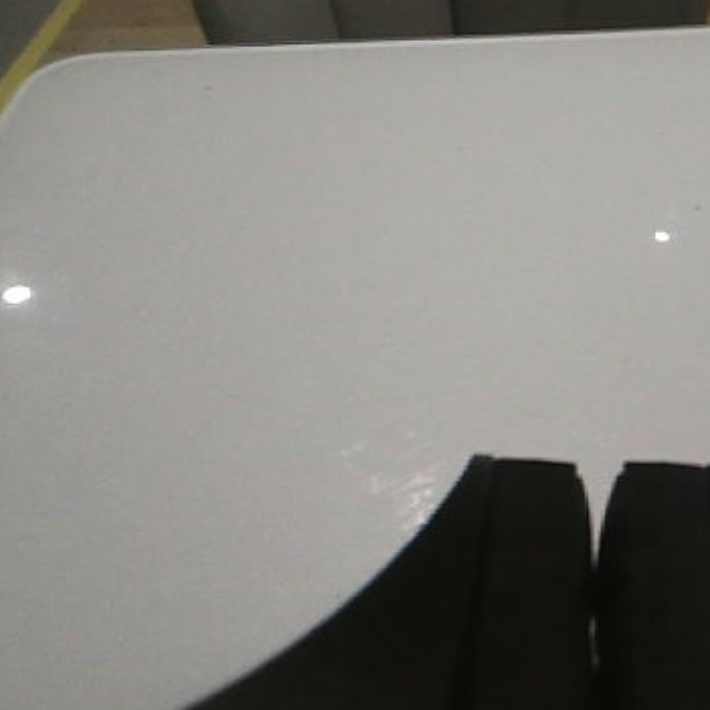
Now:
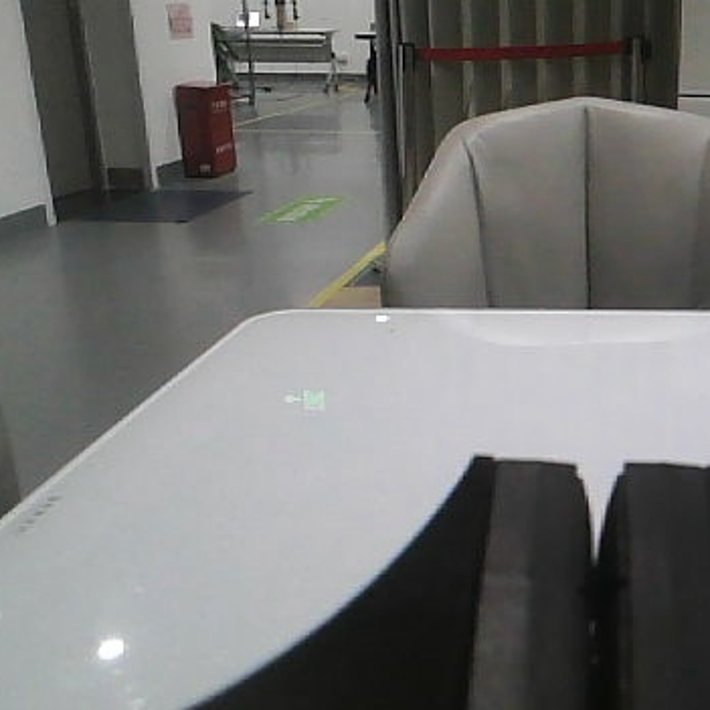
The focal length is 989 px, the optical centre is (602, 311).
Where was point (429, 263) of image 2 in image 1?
out of view
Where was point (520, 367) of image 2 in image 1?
[371, 143]
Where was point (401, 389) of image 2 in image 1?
[230, 193]
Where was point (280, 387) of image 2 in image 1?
[80, 200]
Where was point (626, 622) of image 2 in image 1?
on the gripper
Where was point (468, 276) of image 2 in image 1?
out of view
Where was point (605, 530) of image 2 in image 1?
on the gripper
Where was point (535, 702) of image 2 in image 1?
on the gripper
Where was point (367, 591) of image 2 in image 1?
on the gripper
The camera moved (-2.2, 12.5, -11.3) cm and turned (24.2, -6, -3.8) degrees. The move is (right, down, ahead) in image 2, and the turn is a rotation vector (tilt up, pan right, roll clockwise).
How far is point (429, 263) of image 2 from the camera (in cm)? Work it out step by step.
In image 1: out of view, so can't triangulate
Estimated depth ≈ 110.3 cm
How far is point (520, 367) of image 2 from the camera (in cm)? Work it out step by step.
In image 1: (371, 143)
Lens distortion: small
Corrected for the turn = (371, 143) rotated by (-24.2, 6, 3.8) degrees = (474, 555)
Parallax in y = 555 - 367 = 188 px
Pixels from centre = 555 - 311 = 244 px
Depth = (focal length × move down - pixels from centre × move ahead) / parallax = (989 × 12.5 - 244 × (-11.3)) / 188 = (12362.5 - (-2757.2)) / 188 = 15119.7 / 188 = 80.4 cm
